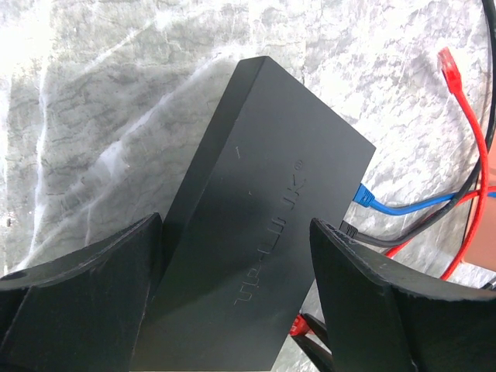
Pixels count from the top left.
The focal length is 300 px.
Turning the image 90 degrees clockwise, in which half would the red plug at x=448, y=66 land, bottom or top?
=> bottom
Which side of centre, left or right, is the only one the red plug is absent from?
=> left
